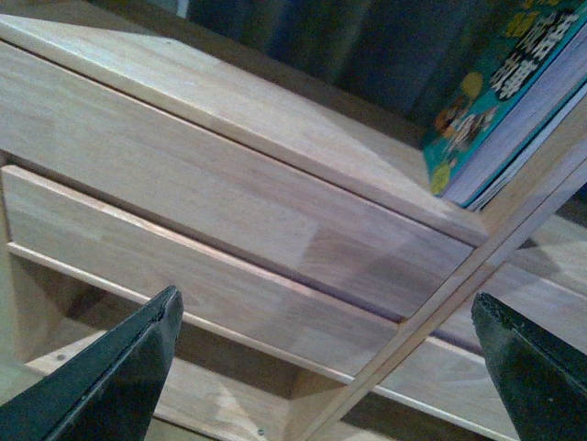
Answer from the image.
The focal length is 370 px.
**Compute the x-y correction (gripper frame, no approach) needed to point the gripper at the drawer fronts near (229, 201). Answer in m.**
Move the gripper 0.079 meters to the left and 0.114 meters down.

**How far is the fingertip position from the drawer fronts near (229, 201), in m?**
Around 0.326 meters, I'd say.

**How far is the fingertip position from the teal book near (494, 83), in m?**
Around 0.409 meters, I'd say.

